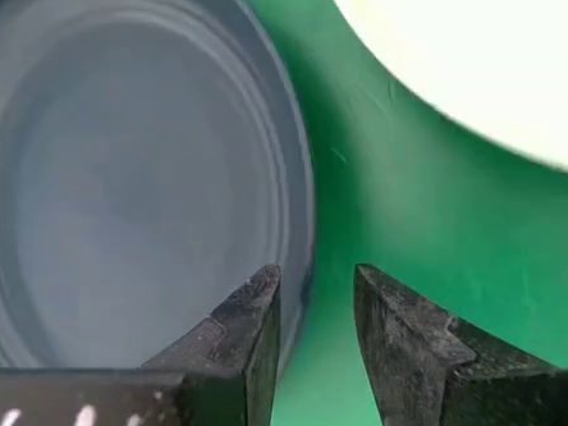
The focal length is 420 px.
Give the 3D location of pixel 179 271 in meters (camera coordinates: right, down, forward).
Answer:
(-0.038, 0.022, 0.152)

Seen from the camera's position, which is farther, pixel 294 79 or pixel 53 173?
pixel 53 173

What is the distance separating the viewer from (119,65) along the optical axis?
161 millimetres

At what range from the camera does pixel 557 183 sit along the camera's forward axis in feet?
0.34

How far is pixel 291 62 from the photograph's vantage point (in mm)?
131

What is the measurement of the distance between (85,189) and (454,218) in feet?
0.46

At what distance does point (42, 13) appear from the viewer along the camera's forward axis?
16.9 cm

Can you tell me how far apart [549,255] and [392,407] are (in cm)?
5.7

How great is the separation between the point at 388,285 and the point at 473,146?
50 mm

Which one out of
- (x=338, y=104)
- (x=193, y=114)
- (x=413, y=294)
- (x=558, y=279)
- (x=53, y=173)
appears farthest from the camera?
(x=53, y=173)

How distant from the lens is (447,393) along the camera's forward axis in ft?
0.20

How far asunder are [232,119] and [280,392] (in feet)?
0.30

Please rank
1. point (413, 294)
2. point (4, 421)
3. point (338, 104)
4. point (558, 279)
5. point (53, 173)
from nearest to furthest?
point (4, 421)
point (413, 294)
point (558, 279)
point (338, 104)
point (53, 173)

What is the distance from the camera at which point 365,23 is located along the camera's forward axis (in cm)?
10.6

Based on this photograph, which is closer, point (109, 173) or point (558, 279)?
point (558, 279)

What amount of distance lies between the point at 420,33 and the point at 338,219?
56 mm

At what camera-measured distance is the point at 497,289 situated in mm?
110

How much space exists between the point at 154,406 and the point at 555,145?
0.10m

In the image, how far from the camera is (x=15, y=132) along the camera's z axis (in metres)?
0.18

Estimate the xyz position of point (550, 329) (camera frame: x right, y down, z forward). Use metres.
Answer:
(0.068, 0.030, 0.105)

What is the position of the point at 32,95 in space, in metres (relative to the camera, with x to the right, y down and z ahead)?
(-0.108, -0.051, 0.177)

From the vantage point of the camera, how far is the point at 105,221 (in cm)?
16.5
